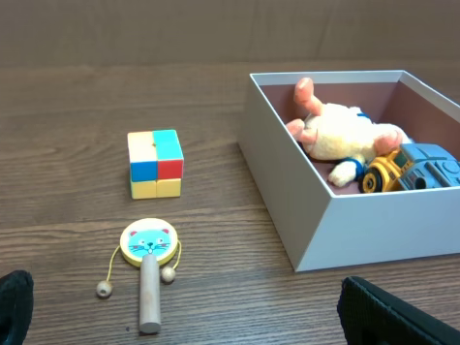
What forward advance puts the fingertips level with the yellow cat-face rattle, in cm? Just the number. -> 14.2
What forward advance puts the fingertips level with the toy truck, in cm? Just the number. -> 17.9
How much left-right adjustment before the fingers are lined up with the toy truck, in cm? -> 20.5 to the right
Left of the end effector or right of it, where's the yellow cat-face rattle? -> left
